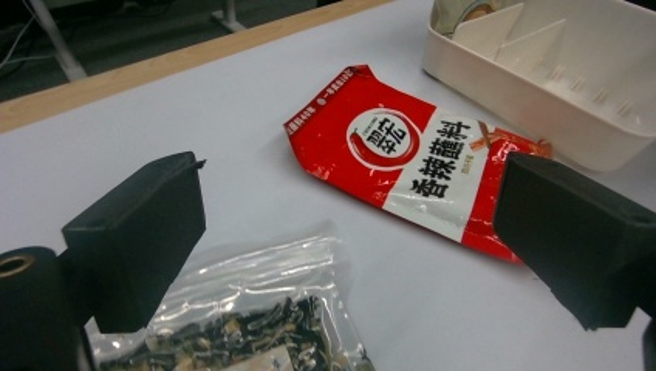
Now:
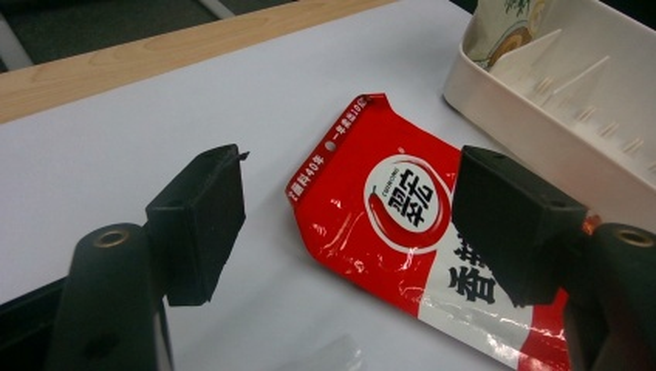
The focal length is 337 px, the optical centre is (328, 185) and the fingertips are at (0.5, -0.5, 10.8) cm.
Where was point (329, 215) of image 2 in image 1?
[317, 145]
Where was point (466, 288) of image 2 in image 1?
[423, 190]
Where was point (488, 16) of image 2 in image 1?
out of view
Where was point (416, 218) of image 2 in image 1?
[389, 149]
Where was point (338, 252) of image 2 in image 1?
[323, 168]
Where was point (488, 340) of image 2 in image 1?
[437, 223]
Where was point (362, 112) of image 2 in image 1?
[349, 79]
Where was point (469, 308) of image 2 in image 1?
[423, 200]
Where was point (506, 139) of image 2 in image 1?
[475, 95]
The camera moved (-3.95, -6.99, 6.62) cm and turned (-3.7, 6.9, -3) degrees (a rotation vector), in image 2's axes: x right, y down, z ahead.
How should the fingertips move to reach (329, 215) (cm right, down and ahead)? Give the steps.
In image 1: (317, 145)
Lens distortion: small
With the camera's turn undone = (317, 145) rotated by (3.7, -6.9, 3) degrees = (278, 121)
Disparity in y = 121 - 215 = -94 px
Pixels from centre = 121 - 185 = -64 px
Depth = (focal length × move down - pixels from centre × move ahead) / disparity = (337 × (-6.99) - (-64) × 6.62) / (-94) = (-2355.63 - (-423.68)) / (-94) = -1931.95 / (-94) = 20.6 cm
Right of the camera = (x - centre x) × depth / focal length = (329 - 328) × 20.6 / 337 = 0.1 cm
Down from the camera = (y - centre y) × depth / focal length = (215 - 185) × 20.6 / 337 = 1.8 cm
From the fingertips = (right, down, depth) - fingertips = (0.1, 1.8, 20.6) - (0.5, -0.5, 10.8) = (-0.4, 2.3, 9.8) cm
Between the fingers? no
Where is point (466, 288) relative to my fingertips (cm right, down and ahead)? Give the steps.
In image 1: (423, 190)
Lens distortion: small
With the camera's turn undone = (423, 190) rotated by (3.7, -6.9, 3) degrees = (381, 172)
Disparity in y = 172 - 288 = -116 px
Pixels from centre = 172 - 185 = -13 px
Depth = (focal length × move down - pixels from centre × move ahead) / disparity = (337 × (-6.99) - (-13) × 6.62) / (-116) = (-2355.63 - (-86.06)) / (-116) = -2269.57 / (-116) = 19.6 cm
Right of the camera = (x - centre x) × depth / focal length = (466 - 328) × 19.6 / 337 = 8.0 cm
Down from the camera = (y - centre y) × depth / focal length = (288 - 185) × 19.6 / 337 = 6.0 cm
From the fingertips = (right, down, depth) - fingertips = (8.0, 6.0, 19.6) - (0.5, -0.5, 10.8) = (7.5, 6.5, 8.8) cm
Between the fingers? no
